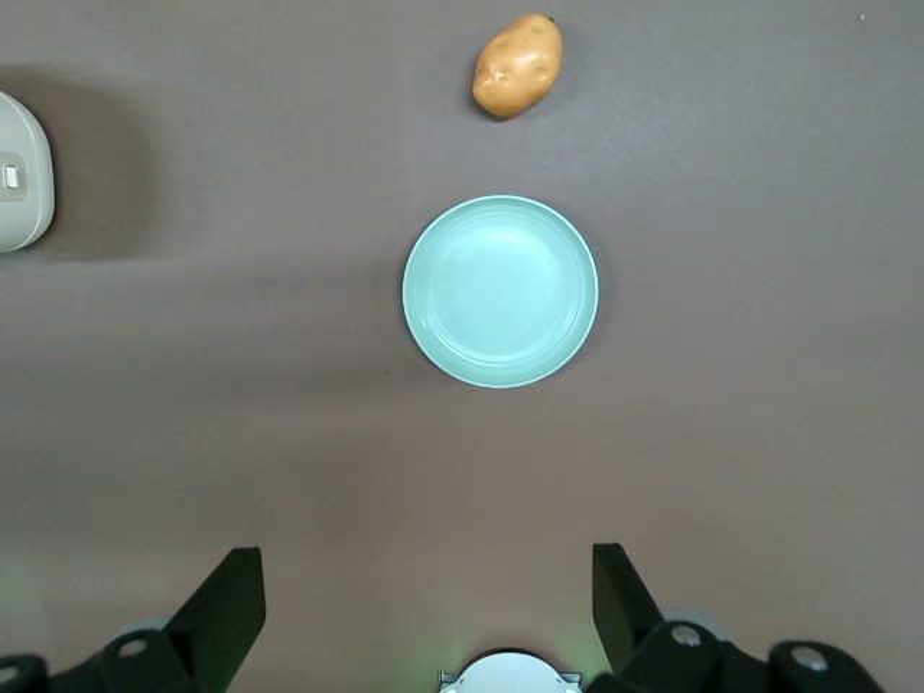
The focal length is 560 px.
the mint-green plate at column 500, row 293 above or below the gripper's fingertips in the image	above
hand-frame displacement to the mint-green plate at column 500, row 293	1.6 in right; 2.1 in up; 17.2 in forward
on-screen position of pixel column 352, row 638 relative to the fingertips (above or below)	below
